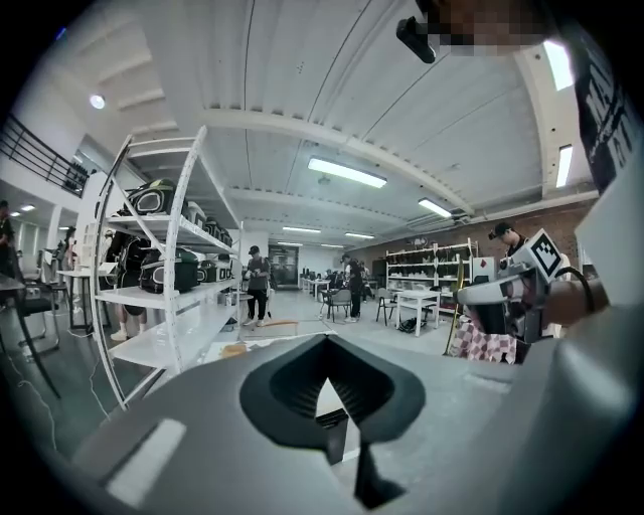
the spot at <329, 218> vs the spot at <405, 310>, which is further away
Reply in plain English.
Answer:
The more distant is the spot at <329, 218>.
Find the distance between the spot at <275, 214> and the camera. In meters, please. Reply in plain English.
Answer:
The spot at <275, 214> sits about 4.47 metres away.
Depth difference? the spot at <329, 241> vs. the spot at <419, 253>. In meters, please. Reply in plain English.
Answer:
Depth difference is 1.13 metres.
